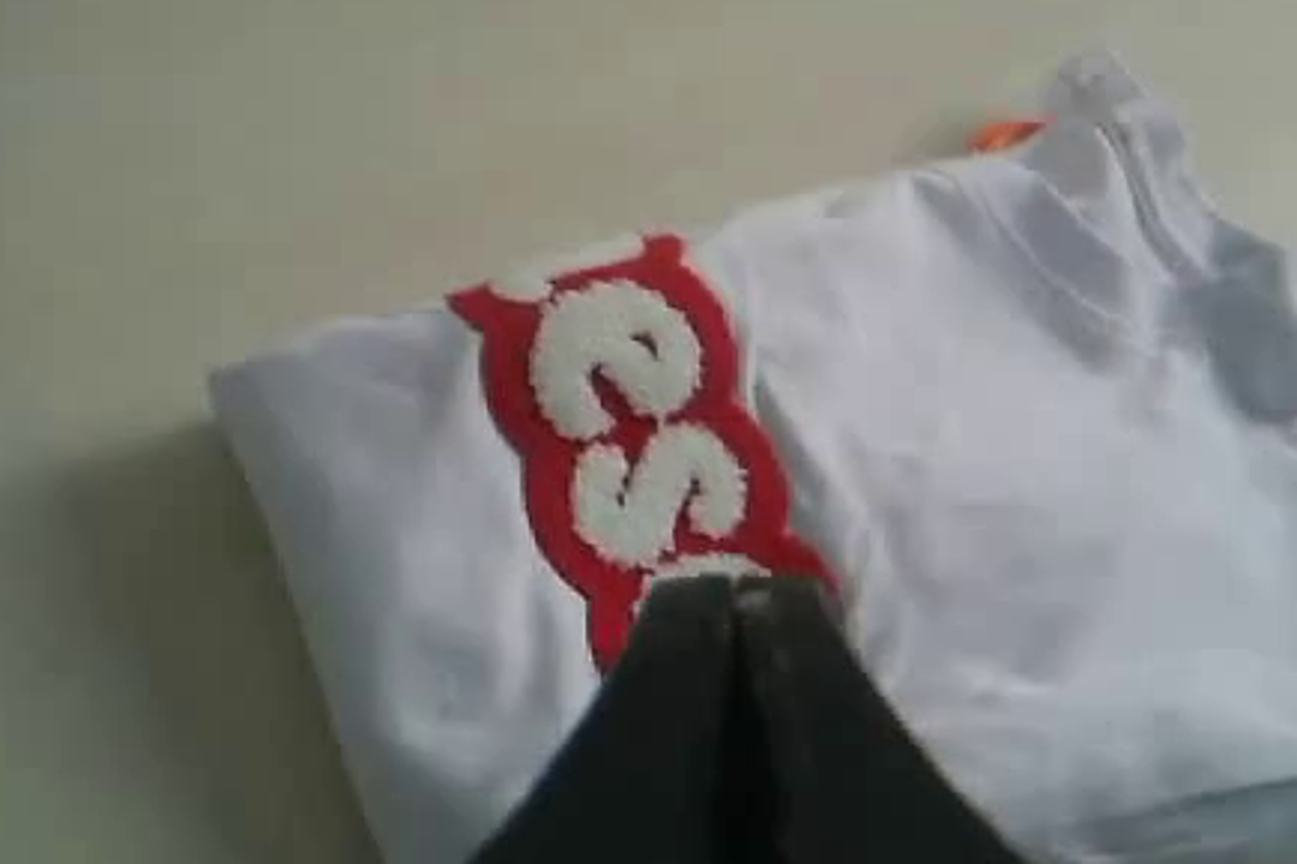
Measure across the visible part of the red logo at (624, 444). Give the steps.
Real size ≈ 6.3 cm
Opposite edges: (525, 483), (745, 398)
Apparent size = √((745 − 525)² + (483 − 398)²) = 236 px
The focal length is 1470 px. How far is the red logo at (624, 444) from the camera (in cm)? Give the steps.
Depth = focal length × real size ÷ apparent size = 1470 × 6.3 ÷ 236 = 39.2 cm
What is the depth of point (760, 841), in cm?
9.4
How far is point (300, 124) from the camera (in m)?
0.453
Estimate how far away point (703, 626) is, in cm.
10.5
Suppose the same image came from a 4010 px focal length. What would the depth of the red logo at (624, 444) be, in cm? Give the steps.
Depth = focal length × real size ÷ apparent size = 4010 × 6.3 ÷ 236 = 107.0 cm
